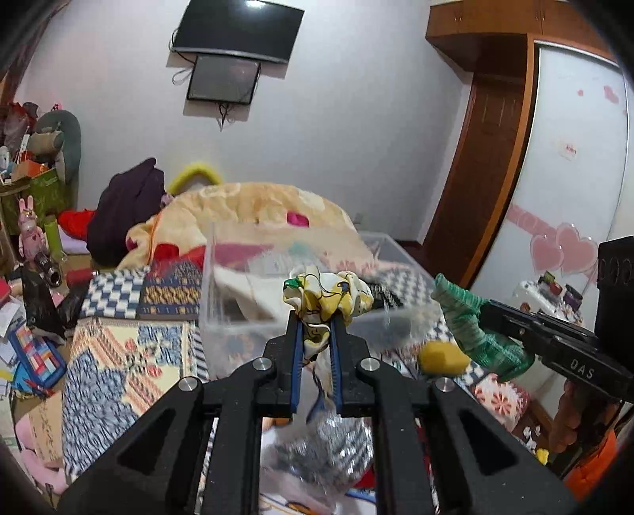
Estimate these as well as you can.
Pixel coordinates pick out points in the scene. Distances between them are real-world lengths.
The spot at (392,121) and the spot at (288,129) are 854 mm apart.
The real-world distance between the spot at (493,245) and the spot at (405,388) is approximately 1503 mm.
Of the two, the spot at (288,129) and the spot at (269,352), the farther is the spot at (288,129).
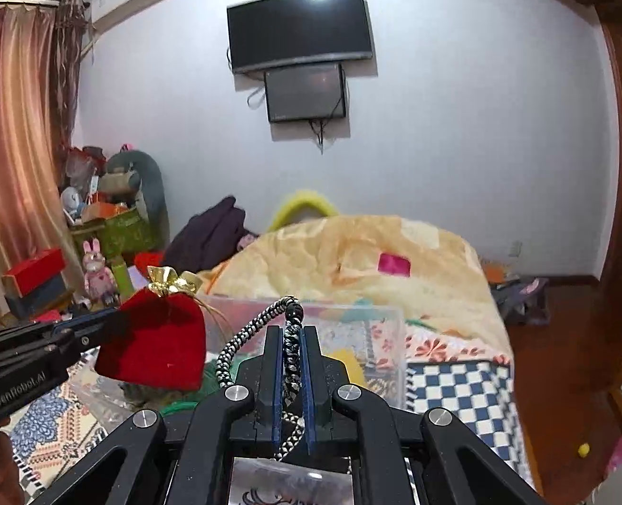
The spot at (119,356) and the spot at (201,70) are 1735 mm apart.
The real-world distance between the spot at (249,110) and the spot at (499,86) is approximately 1400 mm.
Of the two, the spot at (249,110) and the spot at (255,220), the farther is the spot at (255,220).
